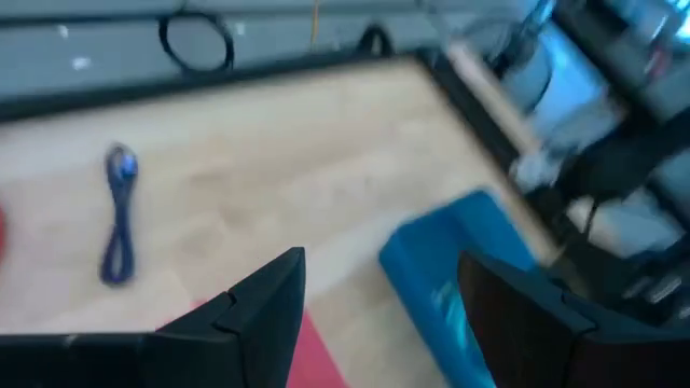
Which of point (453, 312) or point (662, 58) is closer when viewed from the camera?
point (453, 312)

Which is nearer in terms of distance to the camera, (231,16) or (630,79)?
(630,79)

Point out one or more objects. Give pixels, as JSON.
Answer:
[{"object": "dark blue cable", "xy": [120, 217]}]

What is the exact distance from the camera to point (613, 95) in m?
0.763

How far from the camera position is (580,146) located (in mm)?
535

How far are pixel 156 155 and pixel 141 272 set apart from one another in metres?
0.134

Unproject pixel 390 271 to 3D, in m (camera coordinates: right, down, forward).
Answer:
(0.053, 0.090, 0.431)

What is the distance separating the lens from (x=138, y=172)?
0.378 meters

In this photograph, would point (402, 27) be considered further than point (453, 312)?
Yes

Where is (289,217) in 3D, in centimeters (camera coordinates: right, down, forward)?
(-7.1, 2.4, 42.5)

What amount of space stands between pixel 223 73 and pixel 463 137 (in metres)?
0.414

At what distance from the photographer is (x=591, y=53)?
76.7 cm

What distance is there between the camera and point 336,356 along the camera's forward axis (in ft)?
1.217

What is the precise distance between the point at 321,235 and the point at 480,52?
72.23 inches

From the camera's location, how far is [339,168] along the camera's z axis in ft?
1.601

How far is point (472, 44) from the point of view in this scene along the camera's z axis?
6.217ft

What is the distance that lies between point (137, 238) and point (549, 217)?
0.604 m

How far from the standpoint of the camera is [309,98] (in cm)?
52.7
